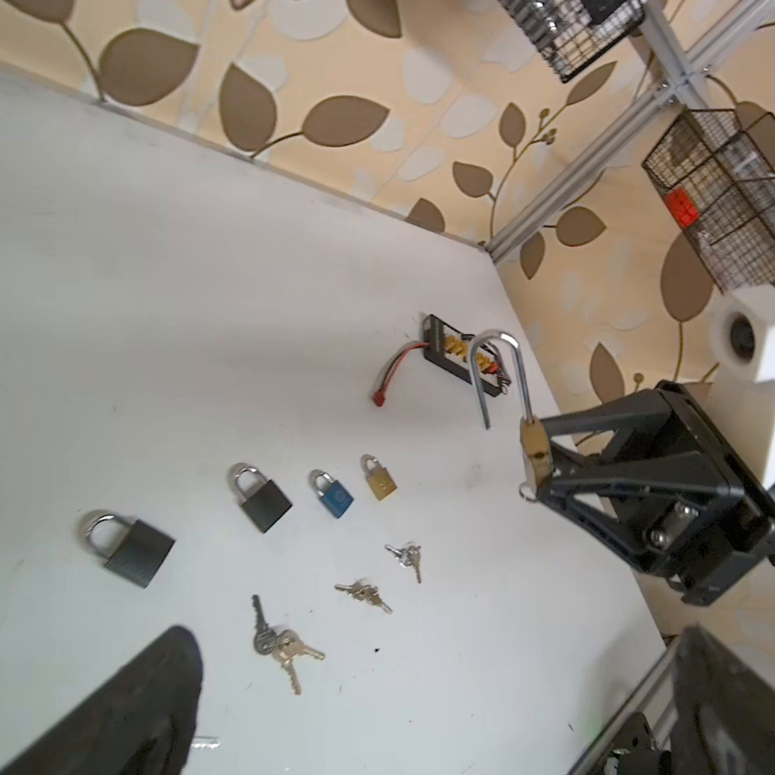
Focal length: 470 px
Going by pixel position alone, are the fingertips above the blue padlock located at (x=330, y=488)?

no

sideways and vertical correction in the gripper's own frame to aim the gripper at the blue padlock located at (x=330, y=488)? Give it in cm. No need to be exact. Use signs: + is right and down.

(-10, 19)

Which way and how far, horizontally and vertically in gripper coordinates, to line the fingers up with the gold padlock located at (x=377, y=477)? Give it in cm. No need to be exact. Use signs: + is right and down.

(-6, 20)

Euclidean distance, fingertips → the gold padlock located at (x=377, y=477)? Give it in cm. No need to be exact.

39

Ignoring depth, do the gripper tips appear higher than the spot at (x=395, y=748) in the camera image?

yes

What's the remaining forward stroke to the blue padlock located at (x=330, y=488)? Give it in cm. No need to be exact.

29

